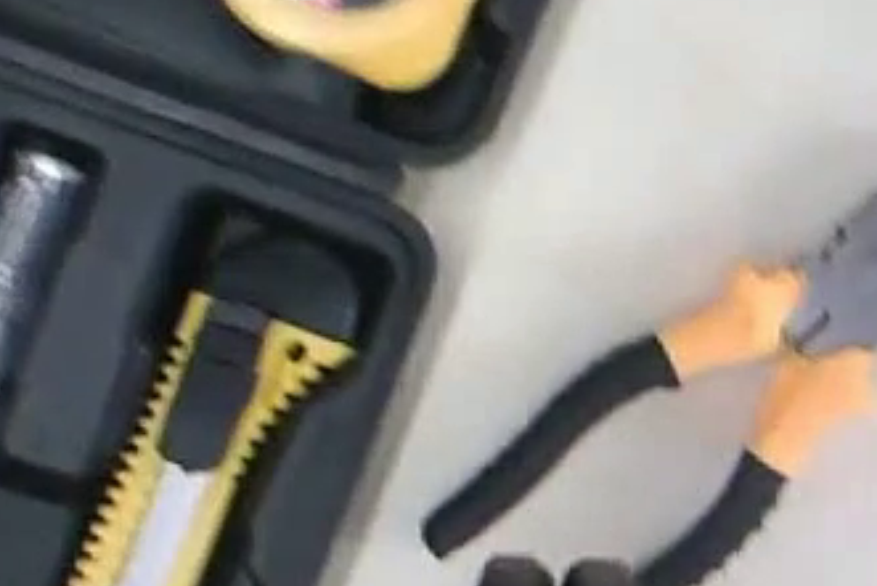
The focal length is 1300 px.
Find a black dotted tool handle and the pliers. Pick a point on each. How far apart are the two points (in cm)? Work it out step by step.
Black dotted tool handle: pixel (637, 369), depth ≈ 28.4 cm
Pliers: pixel (825, 308), depth ≈ 28.3 cm
Gap in the image plane ≈ 4.3 cm
Depth gap = 28.4 − 28.3 = 0.1 cm
Straight-line distance = √(gap in the image plane² + depth gap²) = √(4.3² + 0.1²) = 4.3 cm
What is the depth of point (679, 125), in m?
0.292
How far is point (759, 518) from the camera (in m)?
0.289
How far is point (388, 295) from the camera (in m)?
0.267
